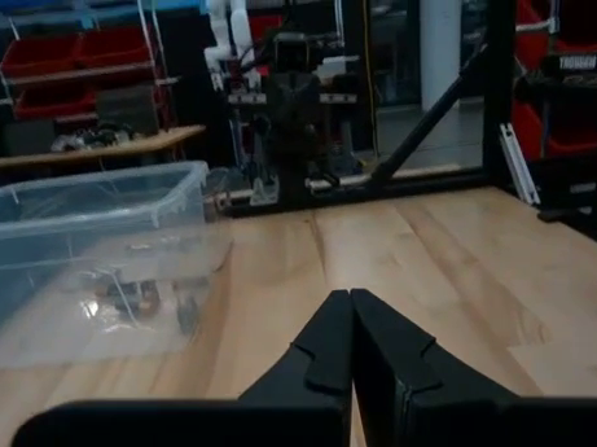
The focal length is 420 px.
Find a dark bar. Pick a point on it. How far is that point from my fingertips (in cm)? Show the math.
Where the fingertips would meet: pixel (344, 310), depth ~ 11.0 cm
Dark bar: pixel (387, 167), depth ~ 74.7 cm
Forward = object depth - fingertip depth = 74.7 - 11.0 = 63.7 cm
Right of the fingertips ~ 13.6 cm
Down from the fingertips ~ -14.2 cm
Distance = sqrt(forward**2 + right**2 + down**2) = sqrt(63.7**2 + 13.6**2 + (-14.2)**2) = 66.7 cm
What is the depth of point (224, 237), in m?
0.67
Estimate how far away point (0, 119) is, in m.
3.37
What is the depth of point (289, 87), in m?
0.54
